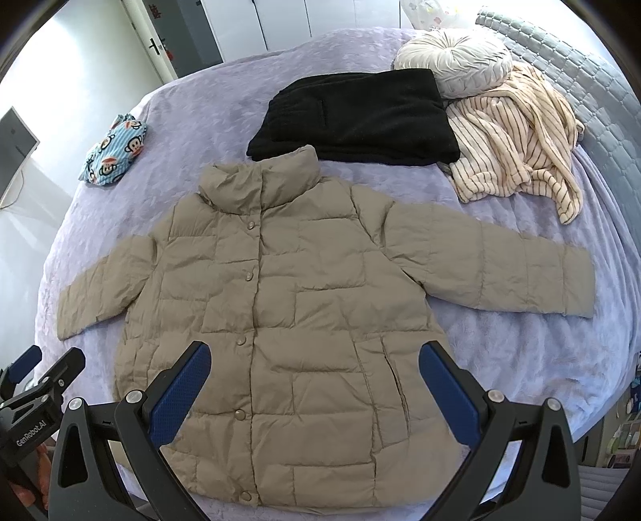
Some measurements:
How much further from the lens than the tan quilted puffer jacket at (x=281, y=301) is the folded black garment at (x=357, y=116)? Measure in metres. Just the number.
0.128
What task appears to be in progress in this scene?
Clothing appears to be in the process of being folded on a bed.
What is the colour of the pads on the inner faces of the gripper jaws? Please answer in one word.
Blue
What is the depth value of point (x=479, y=353)? Measure in metres. Just the number.
0.325
i need the depth for point (x=321, y=101)
Measure in metres. Just the number.
0.482
depth of point (x=144, y=303)
Measure in metres. Just the number.
0.365
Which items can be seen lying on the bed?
A puffer jacket, a folded dark garment, a striped cloth, a round pleated cushion and a small patterned fabric bundle are on the bed.
